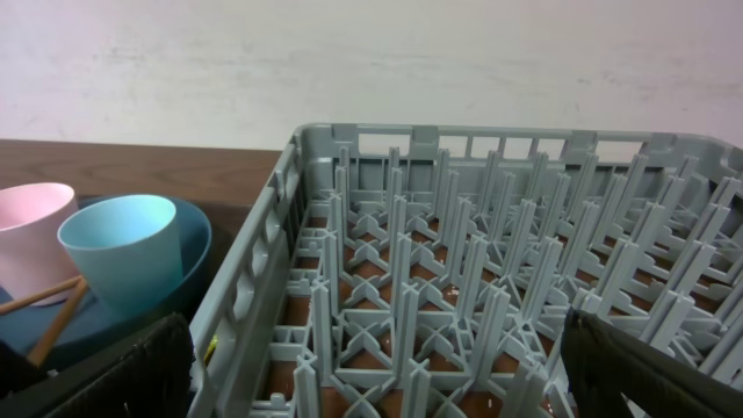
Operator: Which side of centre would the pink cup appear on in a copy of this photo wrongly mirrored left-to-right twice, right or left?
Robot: left
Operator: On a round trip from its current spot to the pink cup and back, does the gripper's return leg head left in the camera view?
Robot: no
